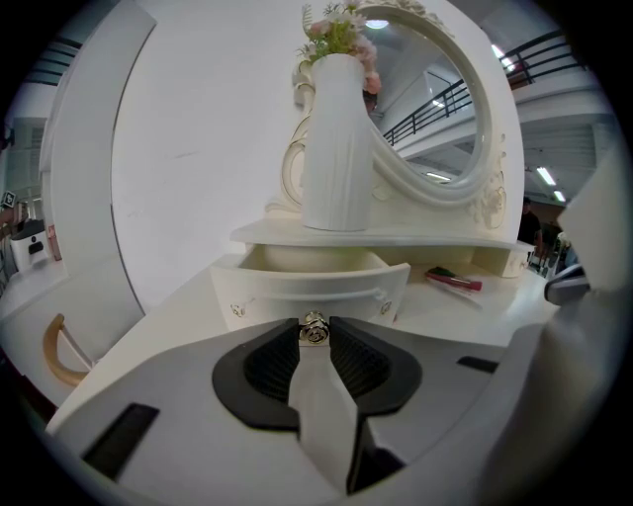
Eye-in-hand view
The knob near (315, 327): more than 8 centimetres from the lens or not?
yes
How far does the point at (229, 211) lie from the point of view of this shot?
29.1 centimetres
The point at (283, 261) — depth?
17.0 centimetres
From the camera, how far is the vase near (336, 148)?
14.0 centimetres
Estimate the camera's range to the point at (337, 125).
13.3 centimetres
